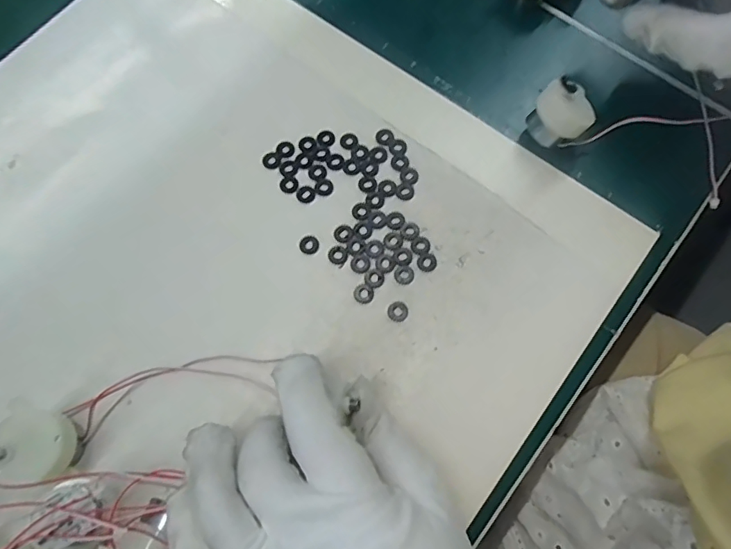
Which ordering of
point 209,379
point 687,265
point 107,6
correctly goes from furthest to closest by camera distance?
point 687,265
point 107,6
point 209,379

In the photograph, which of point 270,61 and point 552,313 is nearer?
point 552,313

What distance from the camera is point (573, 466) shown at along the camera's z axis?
309 millimetres

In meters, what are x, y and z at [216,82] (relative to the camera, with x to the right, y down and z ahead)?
(-0.090, -0.117, 0.312)

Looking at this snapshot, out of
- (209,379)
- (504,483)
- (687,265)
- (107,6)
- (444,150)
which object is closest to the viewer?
(504,483)

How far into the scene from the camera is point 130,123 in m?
0.310

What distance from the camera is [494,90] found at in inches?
11.82

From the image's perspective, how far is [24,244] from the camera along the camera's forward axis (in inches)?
11.27

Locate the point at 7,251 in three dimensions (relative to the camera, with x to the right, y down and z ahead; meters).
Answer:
(-0.192, -0.012, 0.285)

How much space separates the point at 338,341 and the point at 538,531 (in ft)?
0.646

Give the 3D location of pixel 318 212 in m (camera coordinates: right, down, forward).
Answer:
(-0.026, -0.034, 0.283)

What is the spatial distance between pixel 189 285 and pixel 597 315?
218mm

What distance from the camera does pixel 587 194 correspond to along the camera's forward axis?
0.906 ft

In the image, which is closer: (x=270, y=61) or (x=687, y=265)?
(x=270, y=61)

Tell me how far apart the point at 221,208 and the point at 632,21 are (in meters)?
0.243

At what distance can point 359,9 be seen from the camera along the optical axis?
1.074ft

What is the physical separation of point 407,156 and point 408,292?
8.2cm

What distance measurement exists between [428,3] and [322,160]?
13.6 centimetres

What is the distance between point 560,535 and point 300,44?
0.357 m

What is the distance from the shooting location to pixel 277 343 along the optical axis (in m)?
0.265

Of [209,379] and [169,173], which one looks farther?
[169,173]

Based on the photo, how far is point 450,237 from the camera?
27.3 cm

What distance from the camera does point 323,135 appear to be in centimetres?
29.8
